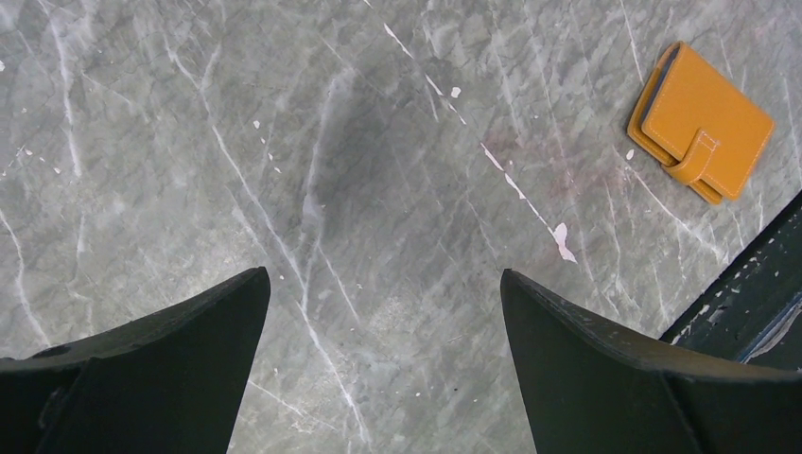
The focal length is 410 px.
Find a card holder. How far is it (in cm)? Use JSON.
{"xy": [700, 127], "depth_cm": 29.0}
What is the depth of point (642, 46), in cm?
29.5
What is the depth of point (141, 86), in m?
0.231
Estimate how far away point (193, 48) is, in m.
0.234
